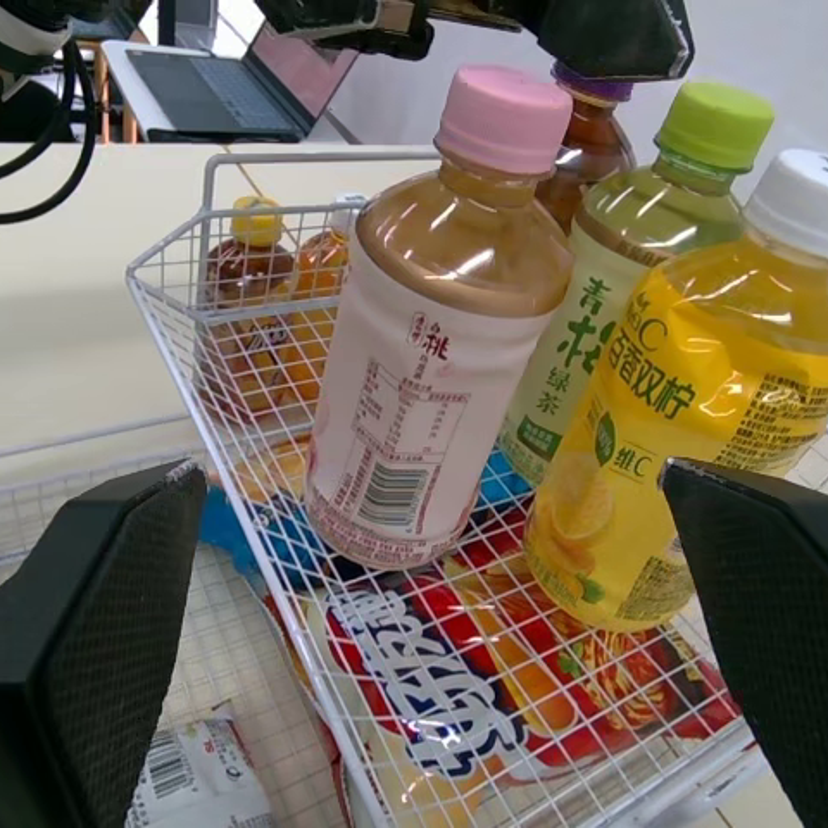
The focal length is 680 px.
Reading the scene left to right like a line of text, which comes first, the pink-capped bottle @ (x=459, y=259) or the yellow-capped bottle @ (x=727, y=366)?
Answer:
The pink-capped bottle
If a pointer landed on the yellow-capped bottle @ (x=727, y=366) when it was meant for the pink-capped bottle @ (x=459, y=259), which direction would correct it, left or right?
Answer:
Left
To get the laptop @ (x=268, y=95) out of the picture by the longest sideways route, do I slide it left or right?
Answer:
Right
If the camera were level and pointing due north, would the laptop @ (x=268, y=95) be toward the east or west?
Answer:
West
